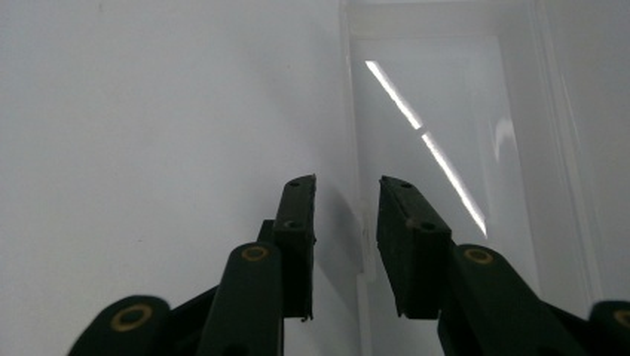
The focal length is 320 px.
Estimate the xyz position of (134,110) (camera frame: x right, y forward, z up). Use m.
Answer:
(-0.073, 0.131, 0.027)

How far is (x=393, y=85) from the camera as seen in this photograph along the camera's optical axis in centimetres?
13.4

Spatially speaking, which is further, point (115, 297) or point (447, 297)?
point (115, 297)

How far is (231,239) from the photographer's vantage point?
0.12m

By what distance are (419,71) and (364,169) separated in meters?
0.05

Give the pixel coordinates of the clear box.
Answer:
(447, 45)

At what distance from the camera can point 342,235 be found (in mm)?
123

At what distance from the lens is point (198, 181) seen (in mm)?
126

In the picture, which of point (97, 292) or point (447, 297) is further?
point (97, 292)

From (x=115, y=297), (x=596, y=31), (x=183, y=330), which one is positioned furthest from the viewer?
(x=596, y=31)

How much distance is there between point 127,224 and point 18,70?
0.268 ft

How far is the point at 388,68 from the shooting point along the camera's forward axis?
135 mm

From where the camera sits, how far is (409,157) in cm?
12.8

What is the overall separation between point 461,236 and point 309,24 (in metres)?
0.11

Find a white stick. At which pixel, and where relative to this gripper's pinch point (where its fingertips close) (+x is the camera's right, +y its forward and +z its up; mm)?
[427, 137], offset (37, 18, 23)

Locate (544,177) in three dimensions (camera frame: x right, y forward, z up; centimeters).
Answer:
(9.2, 12.8, 0.0)

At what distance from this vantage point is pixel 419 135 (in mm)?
130

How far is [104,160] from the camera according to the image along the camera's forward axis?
0.417 feet

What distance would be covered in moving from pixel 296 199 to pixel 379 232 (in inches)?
1.13
